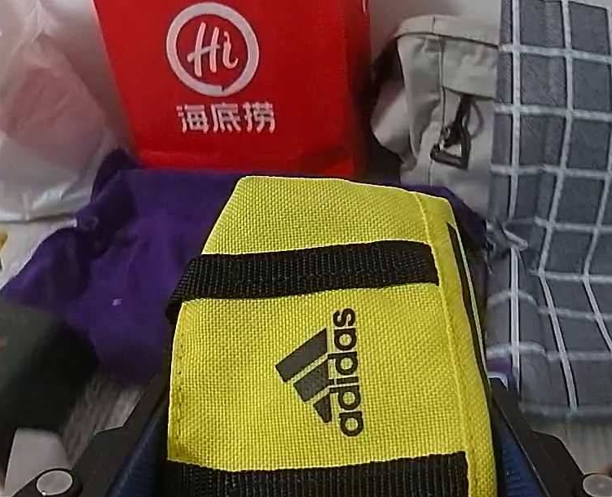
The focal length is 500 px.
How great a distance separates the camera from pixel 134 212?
1.583 feet

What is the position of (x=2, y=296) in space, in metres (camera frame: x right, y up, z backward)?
(-0.253, -0.039, -0.363)

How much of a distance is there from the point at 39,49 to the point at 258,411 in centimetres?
48.2

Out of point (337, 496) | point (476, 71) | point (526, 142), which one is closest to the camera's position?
point (337, 496)

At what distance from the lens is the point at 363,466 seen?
8.6 centimetres

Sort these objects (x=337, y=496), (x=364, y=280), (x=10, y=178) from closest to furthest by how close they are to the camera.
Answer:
(x=337, y=496) → (x=364, y=280) → (x=10, y=178)

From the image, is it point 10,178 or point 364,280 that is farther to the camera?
point 10,178

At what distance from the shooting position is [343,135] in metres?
0.426

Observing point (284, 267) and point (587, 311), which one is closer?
point (284, 267)

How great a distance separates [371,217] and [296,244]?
1.9 cm

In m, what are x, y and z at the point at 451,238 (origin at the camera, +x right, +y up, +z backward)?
(0.034, 0.002, -0.115)

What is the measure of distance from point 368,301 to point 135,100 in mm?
417

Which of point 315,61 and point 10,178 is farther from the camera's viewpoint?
point 10,178

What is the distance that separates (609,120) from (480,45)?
0.382ft

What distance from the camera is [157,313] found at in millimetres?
378

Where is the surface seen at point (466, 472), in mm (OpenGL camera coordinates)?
(29, -41, -82)

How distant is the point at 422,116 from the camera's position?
413mm

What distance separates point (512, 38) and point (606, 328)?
0.700 feet

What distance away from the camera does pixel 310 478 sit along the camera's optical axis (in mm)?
86

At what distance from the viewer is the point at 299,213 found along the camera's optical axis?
119 millimetres

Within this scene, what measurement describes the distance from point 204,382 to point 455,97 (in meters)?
0.357

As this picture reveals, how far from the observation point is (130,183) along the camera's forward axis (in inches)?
19.22

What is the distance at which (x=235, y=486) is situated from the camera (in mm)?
86
